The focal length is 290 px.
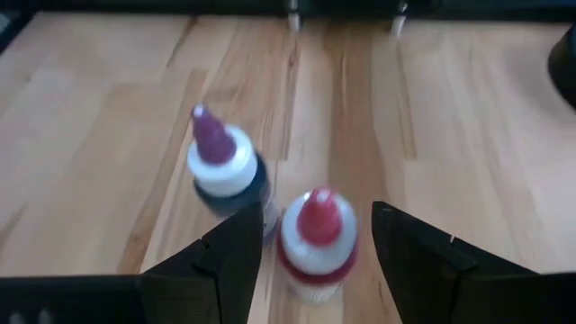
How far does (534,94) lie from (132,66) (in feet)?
1.22

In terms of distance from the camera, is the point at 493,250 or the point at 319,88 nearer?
the point at 493,250

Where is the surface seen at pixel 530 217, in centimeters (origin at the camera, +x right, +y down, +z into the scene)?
(16.4, 3.7, 19.8)

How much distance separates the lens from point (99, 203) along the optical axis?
0.695 ft

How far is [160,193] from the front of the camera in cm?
21.4

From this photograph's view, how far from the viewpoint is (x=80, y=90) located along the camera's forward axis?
27.1 centimetres

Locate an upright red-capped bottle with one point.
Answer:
(317, 245)

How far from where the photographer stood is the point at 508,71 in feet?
0.87

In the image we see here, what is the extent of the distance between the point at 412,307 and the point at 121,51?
0.34m

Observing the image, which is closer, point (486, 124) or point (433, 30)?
point (486, 124)

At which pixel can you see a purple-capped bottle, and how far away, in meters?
(225,173), 0.117 meters

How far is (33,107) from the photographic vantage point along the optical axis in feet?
0.86

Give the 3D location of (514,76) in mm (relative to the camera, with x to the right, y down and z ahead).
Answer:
(202, -78, 262)

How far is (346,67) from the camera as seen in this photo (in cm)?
27.4

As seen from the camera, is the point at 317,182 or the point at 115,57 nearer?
the point at 317,182

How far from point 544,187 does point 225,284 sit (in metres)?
0.24

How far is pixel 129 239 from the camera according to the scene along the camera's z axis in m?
0.20

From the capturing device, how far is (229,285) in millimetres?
67

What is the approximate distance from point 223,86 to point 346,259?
8.14 inches
